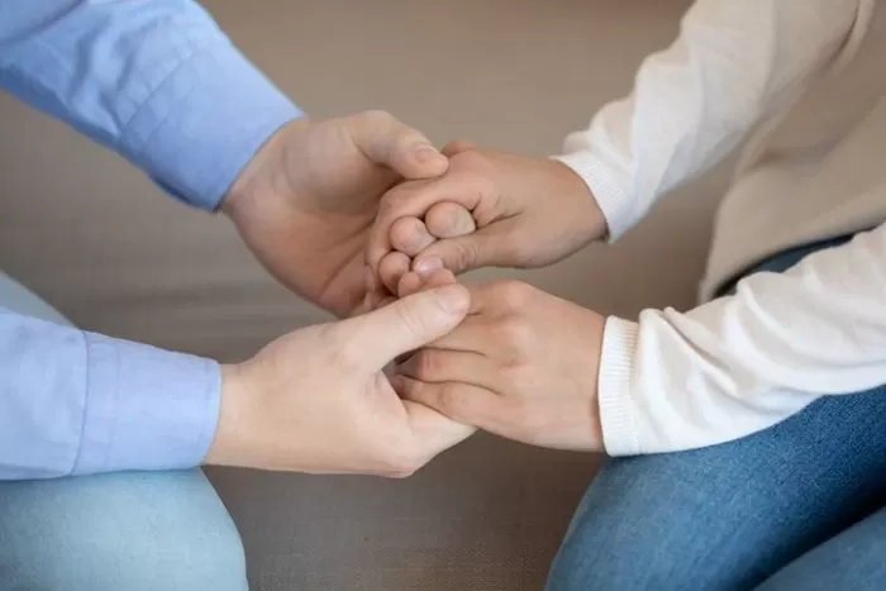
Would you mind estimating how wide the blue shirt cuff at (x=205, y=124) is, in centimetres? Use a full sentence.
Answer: Width-wise, the blue shirt cuff at (x=205, y=124) comes in at 8.2 cm.
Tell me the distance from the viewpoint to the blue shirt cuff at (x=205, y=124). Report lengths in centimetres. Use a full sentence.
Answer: The camera sees the blue shirt cuff at (x=205, y=124) at a depth of 92.4 cm.
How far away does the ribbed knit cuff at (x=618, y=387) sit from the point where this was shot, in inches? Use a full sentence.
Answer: The depth of the ribbed knit cuff at (x=618, y=387) is 31.1 in.
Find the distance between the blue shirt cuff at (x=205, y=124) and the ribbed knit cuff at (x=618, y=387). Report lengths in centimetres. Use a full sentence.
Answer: A straight line from the blue shirt cuff at (x=205, y=124) to the ribbed knit cuff at (x=618, y=387) would be 28.5 cm long.
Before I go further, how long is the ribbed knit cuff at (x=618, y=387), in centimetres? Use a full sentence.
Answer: Based on the photo, the length of the ribbed knit cuff at (x=618, y=387) is estimated at 6.4 cm.
